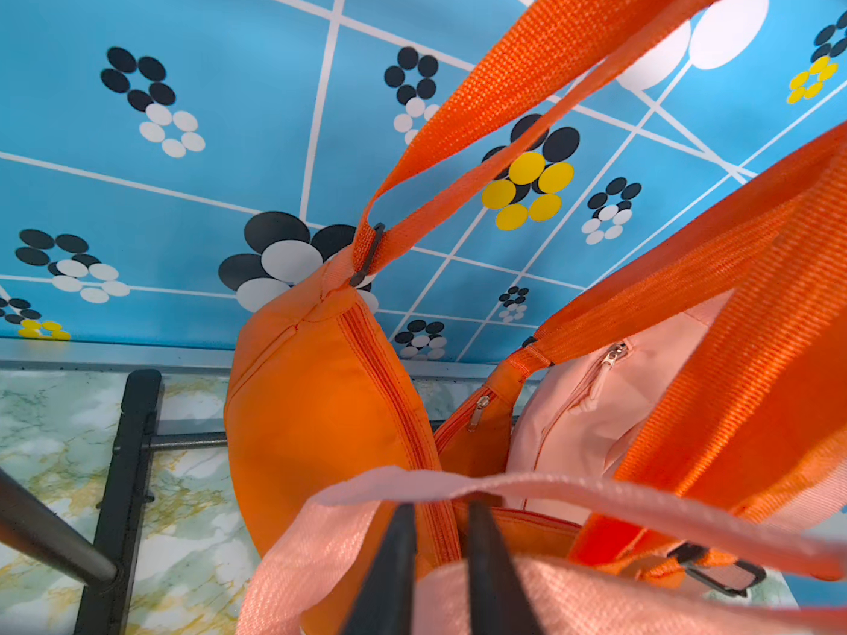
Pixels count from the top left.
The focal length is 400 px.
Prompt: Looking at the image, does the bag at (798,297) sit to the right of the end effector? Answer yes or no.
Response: Yes.

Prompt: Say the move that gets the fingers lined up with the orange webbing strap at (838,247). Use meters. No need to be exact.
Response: Right: 0.09 m, up: 0.06 m.

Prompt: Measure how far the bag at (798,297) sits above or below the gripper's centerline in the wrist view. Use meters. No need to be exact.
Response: Up: 0.04 m.

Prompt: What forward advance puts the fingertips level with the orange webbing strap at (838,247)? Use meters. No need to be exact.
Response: Approx. 0.02 m.

